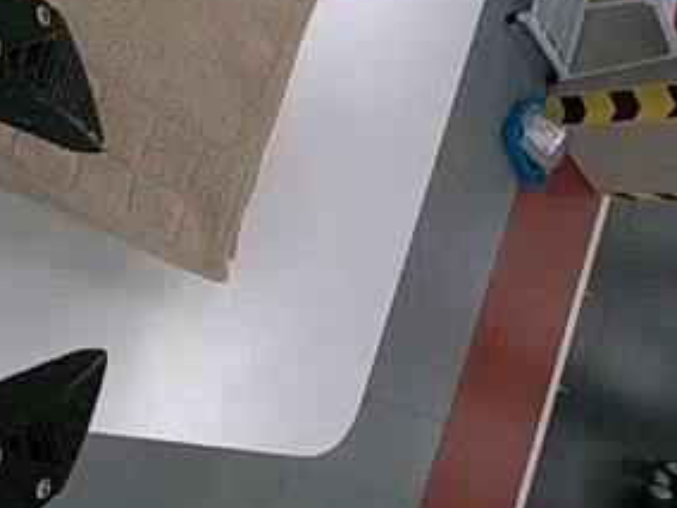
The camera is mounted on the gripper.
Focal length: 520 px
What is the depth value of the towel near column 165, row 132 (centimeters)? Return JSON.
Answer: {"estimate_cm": 25.3}
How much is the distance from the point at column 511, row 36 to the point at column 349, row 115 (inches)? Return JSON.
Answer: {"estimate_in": 74.3}
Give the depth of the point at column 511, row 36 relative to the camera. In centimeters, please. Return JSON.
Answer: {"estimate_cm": 198.0}
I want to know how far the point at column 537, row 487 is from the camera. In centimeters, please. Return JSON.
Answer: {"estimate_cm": 268.5}
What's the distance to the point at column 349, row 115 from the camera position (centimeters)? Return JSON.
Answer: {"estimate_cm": 35.5}
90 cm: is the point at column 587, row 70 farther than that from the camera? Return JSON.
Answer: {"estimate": true}
